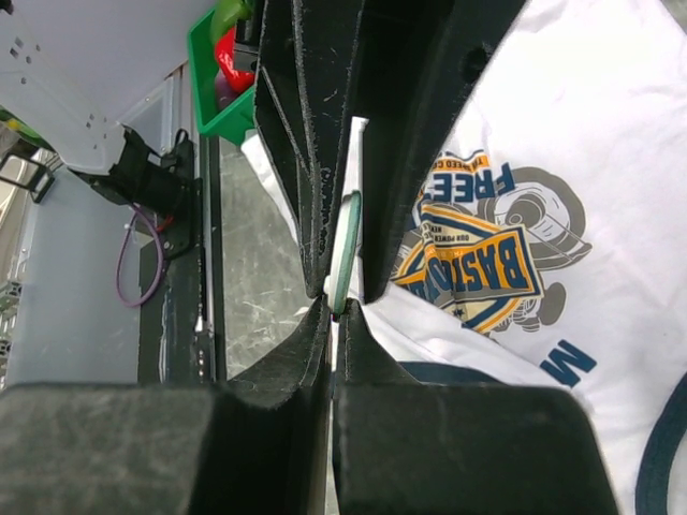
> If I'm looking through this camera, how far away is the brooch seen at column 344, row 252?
126 mm
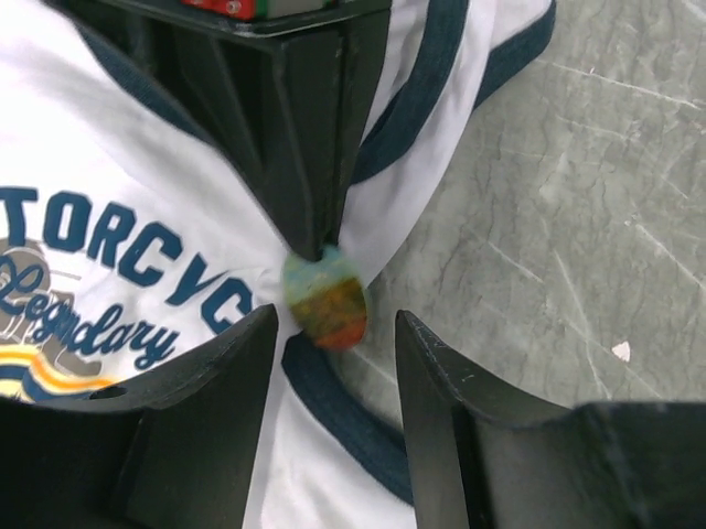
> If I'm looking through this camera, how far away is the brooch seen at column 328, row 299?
160 mm
